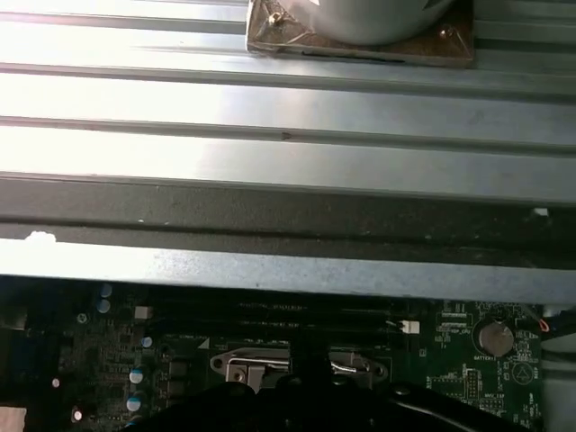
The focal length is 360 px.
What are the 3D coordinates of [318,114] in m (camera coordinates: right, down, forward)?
(0.023, -0.074, 0.250)

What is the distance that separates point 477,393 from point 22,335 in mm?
265

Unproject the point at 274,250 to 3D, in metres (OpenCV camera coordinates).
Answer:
(-0.002, 0.006, 0.066)

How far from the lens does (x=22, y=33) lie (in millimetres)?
256

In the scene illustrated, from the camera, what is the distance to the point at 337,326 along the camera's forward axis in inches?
8.20

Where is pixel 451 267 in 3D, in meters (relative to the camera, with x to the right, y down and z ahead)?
(0.031, 0.009, 0.066)

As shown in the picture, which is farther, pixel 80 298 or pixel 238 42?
pixel 238 42

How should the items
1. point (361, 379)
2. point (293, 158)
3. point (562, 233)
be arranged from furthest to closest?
point (293, 158) → point (361, 379) → point (562, 233)

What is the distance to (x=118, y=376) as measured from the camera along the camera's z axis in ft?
0.676

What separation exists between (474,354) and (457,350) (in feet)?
0.034

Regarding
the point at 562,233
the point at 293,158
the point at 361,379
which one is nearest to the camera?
the point at 562,233

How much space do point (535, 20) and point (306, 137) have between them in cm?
19.4

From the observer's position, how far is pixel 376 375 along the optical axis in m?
0.205

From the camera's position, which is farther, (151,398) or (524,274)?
(151,398)

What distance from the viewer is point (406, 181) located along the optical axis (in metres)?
0.240

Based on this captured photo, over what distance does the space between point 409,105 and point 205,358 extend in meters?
0.214

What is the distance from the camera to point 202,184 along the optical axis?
0.243 meters

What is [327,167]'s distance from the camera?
24.4 centimetres

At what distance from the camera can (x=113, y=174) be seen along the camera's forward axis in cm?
24.2

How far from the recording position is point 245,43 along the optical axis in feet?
0.837

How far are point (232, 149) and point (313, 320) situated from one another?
126mm

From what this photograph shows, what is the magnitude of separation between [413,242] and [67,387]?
0.737 ft
